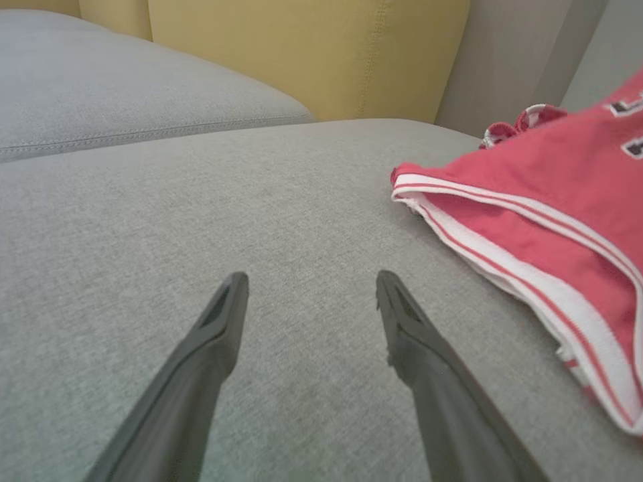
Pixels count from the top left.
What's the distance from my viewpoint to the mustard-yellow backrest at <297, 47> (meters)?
0.694 m
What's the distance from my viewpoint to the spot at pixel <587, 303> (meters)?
0.151 m
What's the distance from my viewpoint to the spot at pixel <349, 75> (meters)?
0.638 m
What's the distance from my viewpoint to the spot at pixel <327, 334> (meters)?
0.133 m
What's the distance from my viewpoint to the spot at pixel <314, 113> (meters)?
0.706 m
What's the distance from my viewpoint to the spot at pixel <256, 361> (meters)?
0.117 m
